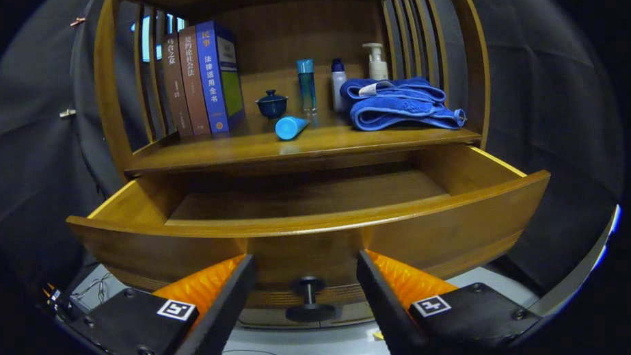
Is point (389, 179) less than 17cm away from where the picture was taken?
Nope.

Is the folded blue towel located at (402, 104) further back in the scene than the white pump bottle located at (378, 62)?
Nope.

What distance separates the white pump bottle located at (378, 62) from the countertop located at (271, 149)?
36.8cm or so.

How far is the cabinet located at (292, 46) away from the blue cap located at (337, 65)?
Best guess: 15.7cm.

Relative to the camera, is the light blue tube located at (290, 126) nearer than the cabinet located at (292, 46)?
Yep.

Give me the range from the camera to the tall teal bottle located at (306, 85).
Depth: 44.4cm.

